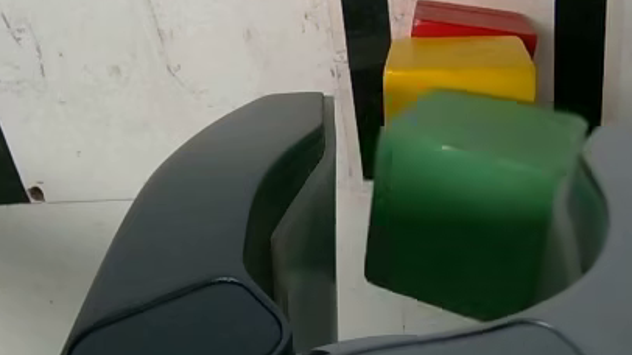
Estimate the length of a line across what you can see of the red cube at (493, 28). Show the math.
Physical span ~ 3.9 cm
Endpoints: (415, 16), (536, 36)
Span in the image = sqrt((536 - 415)**2 + (36 - 16)**2) = 123 px
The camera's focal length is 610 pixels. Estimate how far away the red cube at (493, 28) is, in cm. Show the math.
Depth = focal length * physical span / span in the image = 610 * 3.9 / 123 = 19.3 cm
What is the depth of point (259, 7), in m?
0.236
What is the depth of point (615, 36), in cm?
21.5
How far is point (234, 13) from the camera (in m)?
0.239
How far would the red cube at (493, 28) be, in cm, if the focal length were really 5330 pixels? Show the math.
Depth = focal length * physical span / span in the image = 5330 * 3.9 / 123 = 169.0 cm
